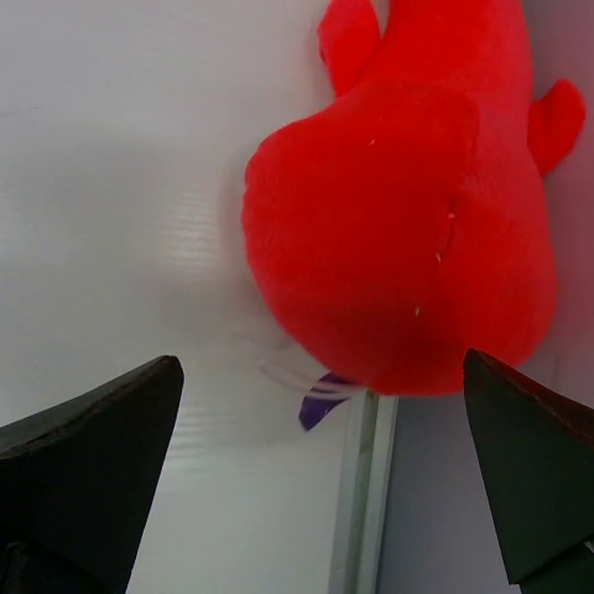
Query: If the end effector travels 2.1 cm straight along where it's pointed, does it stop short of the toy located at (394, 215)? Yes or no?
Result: Yes.
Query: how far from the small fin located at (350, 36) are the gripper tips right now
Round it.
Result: 14 cm.
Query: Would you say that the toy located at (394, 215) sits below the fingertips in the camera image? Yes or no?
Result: No.
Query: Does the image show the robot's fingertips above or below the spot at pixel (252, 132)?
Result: Below.
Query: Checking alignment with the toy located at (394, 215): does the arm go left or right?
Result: Right.
